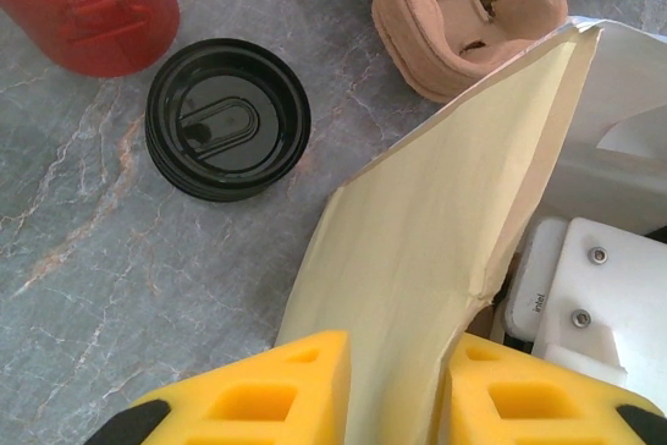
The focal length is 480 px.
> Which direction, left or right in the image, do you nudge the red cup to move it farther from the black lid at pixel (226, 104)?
Left
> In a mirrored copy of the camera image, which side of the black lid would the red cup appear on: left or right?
Right
